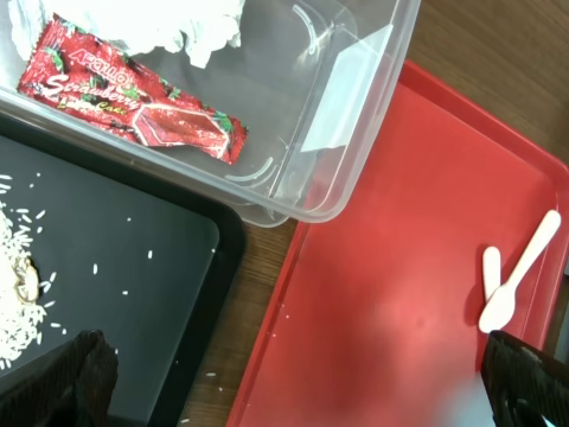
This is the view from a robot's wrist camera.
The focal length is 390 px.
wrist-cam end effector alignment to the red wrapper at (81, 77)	13.4 cm left, 4.5 cm up
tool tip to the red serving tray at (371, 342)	25.3 cm
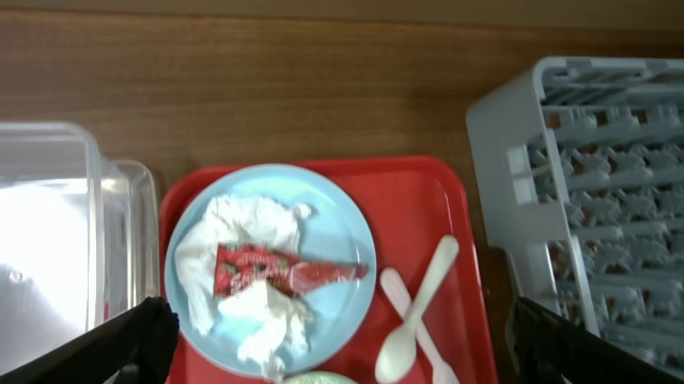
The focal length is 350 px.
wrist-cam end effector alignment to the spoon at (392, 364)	4.5 cm right, 19.7 cm down
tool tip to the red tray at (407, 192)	28.2 cm
